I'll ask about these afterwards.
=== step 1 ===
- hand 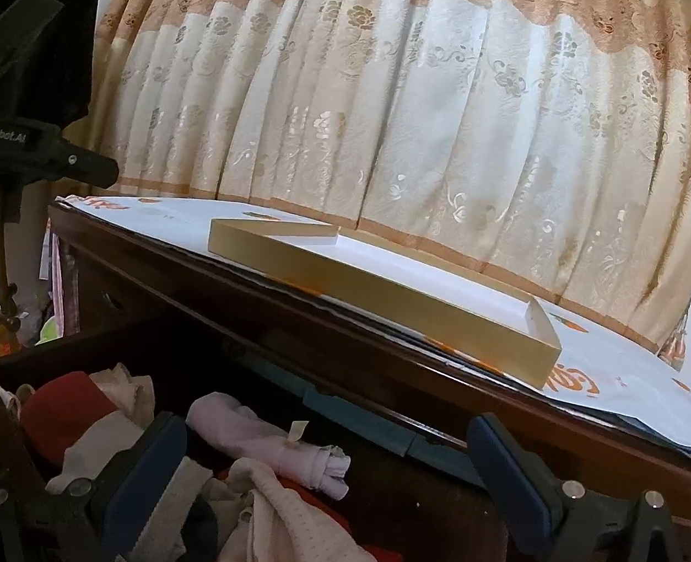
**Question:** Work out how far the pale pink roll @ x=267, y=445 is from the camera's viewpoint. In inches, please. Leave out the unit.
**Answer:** 8.7

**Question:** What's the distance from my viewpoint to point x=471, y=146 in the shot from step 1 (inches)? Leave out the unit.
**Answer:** 26.3

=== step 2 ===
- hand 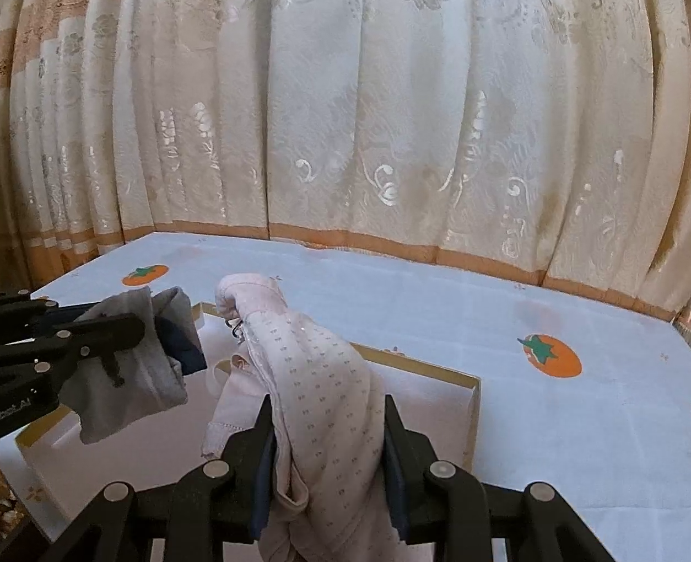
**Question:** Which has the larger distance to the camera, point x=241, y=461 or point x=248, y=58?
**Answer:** point x=248, y=58

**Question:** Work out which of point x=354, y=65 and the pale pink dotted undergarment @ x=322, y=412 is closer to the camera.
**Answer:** pale pink dotted undergarment @ x=322, y=412

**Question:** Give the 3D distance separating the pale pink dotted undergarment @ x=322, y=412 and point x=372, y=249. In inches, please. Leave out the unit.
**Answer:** 20.0

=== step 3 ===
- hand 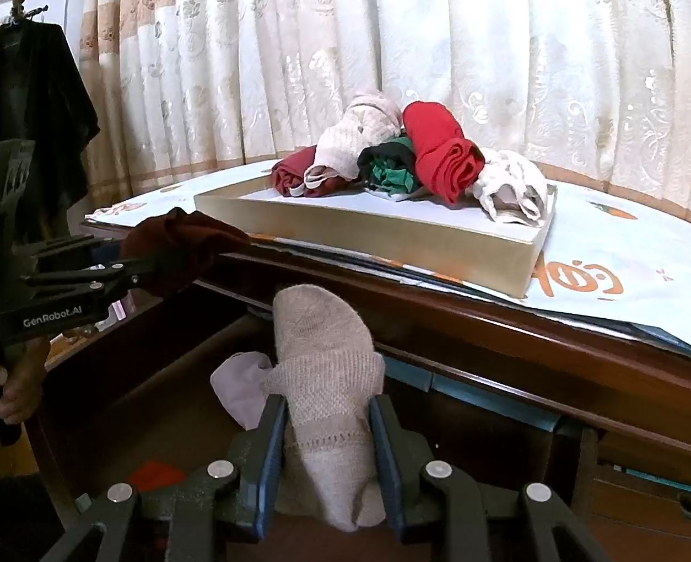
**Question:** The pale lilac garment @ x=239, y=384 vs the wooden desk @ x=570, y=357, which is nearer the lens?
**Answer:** wooden desk

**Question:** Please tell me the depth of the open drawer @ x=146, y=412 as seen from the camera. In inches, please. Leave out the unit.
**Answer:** 10.7

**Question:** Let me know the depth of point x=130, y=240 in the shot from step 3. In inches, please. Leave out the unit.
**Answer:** 7.5

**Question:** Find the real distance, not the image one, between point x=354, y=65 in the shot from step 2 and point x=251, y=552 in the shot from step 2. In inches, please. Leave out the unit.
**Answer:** 23.4

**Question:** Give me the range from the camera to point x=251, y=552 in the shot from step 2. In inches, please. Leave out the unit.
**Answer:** 5.7

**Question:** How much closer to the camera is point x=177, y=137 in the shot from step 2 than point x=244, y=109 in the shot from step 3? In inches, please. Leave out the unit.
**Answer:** 11.2

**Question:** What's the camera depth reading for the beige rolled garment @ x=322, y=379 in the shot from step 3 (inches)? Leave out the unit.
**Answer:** 4.2

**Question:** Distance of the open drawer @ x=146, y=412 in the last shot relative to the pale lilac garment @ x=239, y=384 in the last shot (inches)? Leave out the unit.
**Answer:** 4.3

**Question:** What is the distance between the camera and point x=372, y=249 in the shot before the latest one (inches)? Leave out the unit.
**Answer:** 23.2

